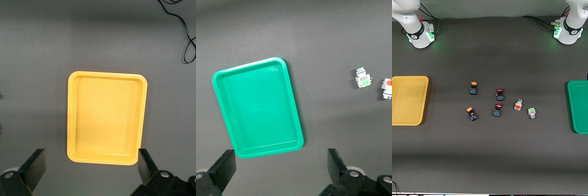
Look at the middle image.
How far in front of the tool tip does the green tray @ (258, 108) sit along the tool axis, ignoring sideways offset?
approx. 41.0 cm
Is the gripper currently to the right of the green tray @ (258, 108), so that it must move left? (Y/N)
Y
